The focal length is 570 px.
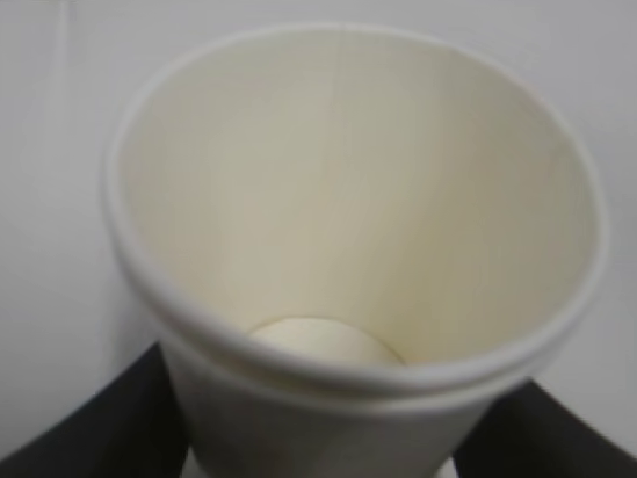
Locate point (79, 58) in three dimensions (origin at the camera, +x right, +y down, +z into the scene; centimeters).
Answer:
(-10.8, -8.2, 25.7)

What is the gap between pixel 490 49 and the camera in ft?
0.983

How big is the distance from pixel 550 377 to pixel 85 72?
218mm

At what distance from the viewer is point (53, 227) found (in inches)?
6.90

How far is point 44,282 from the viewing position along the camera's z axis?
6.26 inches

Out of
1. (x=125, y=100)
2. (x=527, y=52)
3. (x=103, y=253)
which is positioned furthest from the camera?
(x=527, y=52)

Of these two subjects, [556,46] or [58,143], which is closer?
[58,143]

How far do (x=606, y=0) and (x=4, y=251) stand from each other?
38.2cm

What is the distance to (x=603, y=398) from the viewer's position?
0.478 feet

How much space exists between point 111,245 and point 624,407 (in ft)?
0.477

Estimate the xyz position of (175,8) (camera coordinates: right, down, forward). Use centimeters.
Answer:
(-7.8, -12.6, 30.7)

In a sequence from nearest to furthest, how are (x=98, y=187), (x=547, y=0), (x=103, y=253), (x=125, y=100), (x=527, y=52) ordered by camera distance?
1. (x=103, y=253)
2. (x=98, y=187)
3. (x=125, y=100)
4. (x=527, y=52)
5. (x=547, y=0)

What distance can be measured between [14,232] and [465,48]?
0.742ft

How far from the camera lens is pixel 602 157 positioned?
0.752 ft

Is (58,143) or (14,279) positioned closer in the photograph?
(14,279)

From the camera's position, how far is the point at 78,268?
0.164m

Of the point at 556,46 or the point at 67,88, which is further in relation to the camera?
the point at 556,46

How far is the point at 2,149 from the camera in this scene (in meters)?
0.202

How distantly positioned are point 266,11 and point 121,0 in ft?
0.260

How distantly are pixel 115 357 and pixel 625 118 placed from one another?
23.3 centimetres

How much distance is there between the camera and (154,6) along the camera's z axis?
12.11 inches

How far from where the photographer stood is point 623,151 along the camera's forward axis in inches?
9.22

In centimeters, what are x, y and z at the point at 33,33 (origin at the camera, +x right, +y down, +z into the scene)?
(-13.7, -9.9, 27.1)
